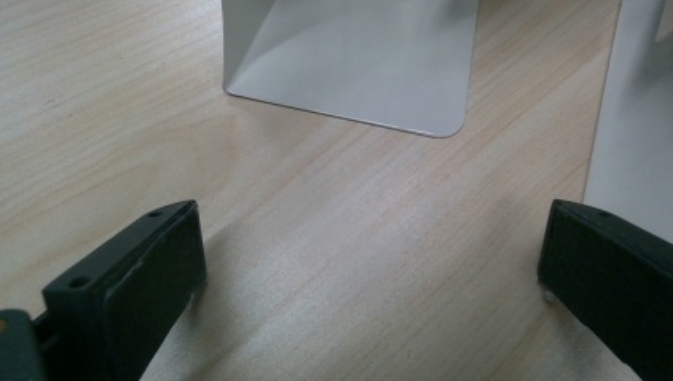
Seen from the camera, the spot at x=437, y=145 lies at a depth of 5 in.
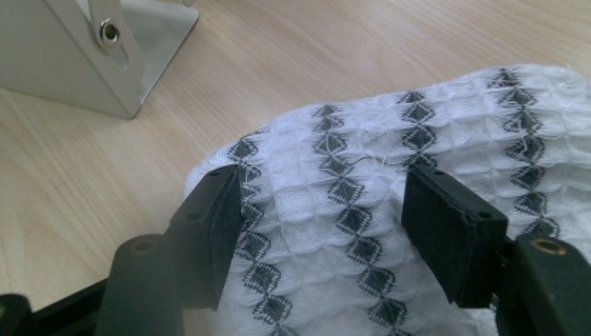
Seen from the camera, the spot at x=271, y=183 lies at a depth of 4 in.
